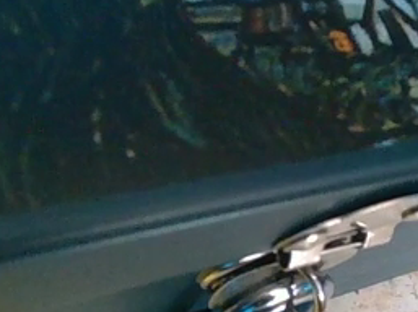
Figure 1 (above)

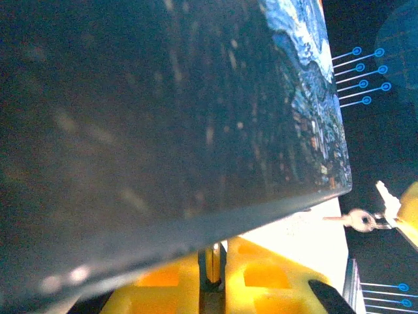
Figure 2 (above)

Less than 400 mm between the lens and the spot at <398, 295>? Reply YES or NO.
NO.
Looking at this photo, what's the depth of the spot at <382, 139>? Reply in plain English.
554 mm.
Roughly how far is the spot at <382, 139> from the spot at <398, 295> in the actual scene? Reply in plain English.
My estimate is 357 mm.
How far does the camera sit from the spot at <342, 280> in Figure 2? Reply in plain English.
About 451 mm from the camera.
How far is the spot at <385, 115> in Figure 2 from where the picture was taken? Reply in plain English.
Depth: 546 mm.
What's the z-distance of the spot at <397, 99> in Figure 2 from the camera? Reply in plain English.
531 mm.
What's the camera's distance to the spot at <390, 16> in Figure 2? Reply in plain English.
About 520 mm from the camera.
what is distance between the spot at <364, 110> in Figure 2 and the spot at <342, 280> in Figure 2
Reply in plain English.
approx 363 mm
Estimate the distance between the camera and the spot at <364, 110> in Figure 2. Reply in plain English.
Estimated at 566 mm.
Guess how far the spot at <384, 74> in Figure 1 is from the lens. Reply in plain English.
68 mm.
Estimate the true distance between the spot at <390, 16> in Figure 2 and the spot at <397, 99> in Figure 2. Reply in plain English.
roughly 171 mm
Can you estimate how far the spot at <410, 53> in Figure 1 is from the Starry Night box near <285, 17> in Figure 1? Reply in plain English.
That's roughly 15 mm.
